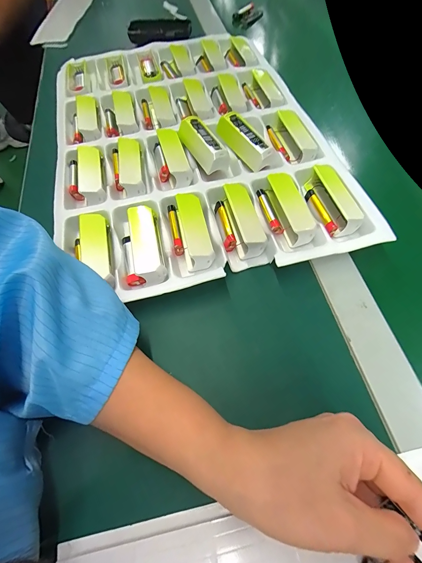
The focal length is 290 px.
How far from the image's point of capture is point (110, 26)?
655 millimetres

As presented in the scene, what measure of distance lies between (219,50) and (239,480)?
0.56 m

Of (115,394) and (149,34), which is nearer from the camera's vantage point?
(115,394)

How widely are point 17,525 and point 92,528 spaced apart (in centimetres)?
5.2

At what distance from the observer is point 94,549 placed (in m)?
0.18

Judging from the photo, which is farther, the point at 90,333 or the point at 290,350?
the point at 290,350

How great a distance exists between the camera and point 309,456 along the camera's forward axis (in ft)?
0.47

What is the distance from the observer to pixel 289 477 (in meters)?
0.14

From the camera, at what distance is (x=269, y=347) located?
0.25 m

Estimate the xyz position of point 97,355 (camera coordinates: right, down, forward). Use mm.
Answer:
(-70, 46, 177)

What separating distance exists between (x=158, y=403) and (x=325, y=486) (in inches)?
3.79

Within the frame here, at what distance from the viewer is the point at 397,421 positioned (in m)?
0.21

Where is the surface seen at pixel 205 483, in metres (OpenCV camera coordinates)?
(-0.003, 0.104, 0.148)

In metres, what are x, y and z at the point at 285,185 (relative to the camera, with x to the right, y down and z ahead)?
(0.080, -0.103, 0.305)

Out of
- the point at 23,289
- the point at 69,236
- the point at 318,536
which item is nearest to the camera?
the point at 318,536

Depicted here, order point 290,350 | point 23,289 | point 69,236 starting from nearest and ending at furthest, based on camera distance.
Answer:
1. point 23,289
2. point 290,350
3. point 69,236

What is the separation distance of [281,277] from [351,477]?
0.540ft

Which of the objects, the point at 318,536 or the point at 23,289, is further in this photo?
the point at 23,289

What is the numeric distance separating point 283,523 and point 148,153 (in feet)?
1.18

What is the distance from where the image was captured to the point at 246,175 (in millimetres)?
312

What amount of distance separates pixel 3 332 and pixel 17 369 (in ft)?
0.09

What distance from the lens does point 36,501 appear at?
17.0 cm

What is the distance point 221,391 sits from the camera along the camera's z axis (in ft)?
0.79
